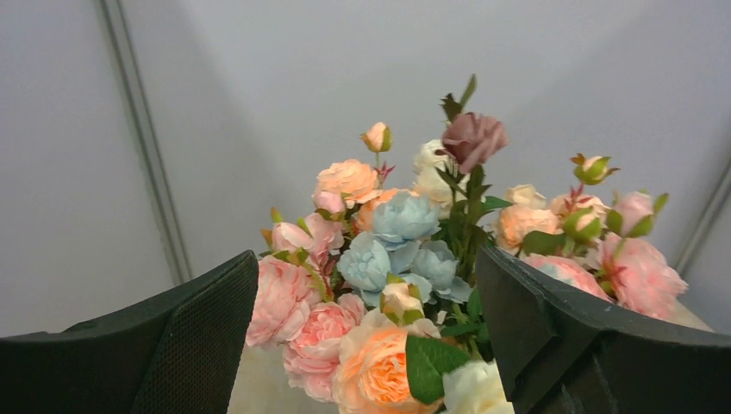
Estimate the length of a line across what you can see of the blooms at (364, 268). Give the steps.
Physical size ≈ 4.0 cm
Endpoints: (352, 285), (383, 245)
Size in pixels = √((383 - 352)² + (285 - 245)²) = 51 px
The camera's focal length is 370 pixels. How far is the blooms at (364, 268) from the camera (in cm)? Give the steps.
Depth = focal length × physical size / size in pixels = 370 × 4.0 / 51 = 29.0 cm
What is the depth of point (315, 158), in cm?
72.6
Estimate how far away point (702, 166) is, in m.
0.83
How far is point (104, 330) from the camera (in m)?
0.07
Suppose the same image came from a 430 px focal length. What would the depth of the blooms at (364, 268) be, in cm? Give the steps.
Depth = focal length × physical size / size in pixels = 430 × 4.0 / 51 = 33.7 cm
